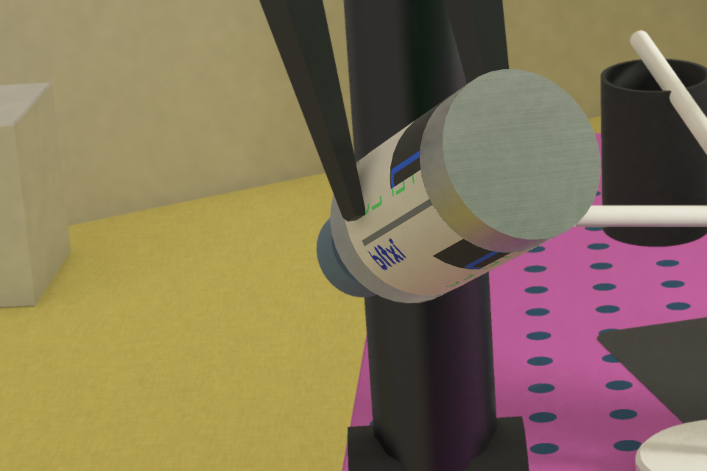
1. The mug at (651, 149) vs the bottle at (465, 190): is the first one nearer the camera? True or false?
false
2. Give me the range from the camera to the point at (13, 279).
432 cm
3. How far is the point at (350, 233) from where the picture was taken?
64 cm
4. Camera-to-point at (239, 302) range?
427 cm
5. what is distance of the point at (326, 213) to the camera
485 cm
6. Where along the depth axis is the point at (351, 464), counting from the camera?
103 cm
